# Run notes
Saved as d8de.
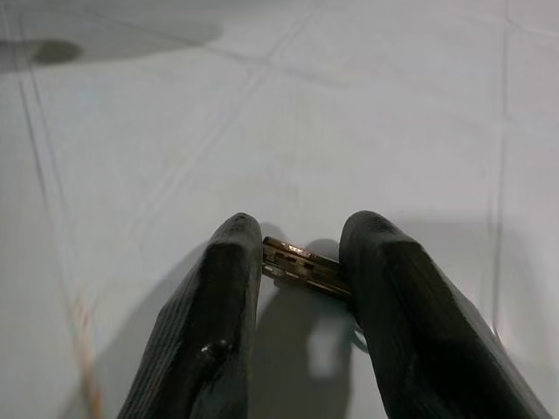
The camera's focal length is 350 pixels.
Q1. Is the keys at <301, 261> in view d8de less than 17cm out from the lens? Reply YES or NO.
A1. YES

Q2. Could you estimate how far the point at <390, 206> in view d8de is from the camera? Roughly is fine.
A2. I'd estimate 13cm.

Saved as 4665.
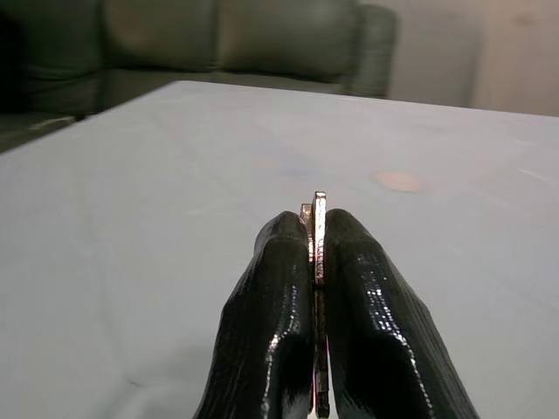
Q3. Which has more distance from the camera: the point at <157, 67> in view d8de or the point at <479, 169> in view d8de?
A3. The point at <157, 67> in view d8de, by depth.

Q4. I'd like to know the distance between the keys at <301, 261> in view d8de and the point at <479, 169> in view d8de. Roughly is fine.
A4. roughly 8cm

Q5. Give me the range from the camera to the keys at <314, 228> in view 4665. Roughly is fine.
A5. Depth: 9cm.

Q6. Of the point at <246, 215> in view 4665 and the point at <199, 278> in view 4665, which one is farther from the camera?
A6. That's the point at <246, 215> in view 4665.

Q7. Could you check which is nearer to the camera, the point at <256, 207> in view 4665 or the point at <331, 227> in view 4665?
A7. the point at <331, 227> in view 4665

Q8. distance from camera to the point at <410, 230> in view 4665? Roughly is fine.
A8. It's about 26cm away.

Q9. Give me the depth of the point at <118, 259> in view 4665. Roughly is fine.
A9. 21cm from the camera.

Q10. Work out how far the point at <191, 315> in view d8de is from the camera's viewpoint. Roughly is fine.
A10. The camera is 6cm from the point at <191, 315> in view d8de.

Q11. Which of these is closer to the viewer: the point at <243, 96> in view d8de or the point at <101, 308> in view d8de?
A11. The point at <101, 308> in view d8de, by the look of it.

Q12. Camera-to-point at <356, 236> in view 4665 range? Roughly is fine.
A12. 8cm.

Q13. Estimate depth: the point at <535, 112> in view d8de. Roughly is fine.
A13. Around 17cm.

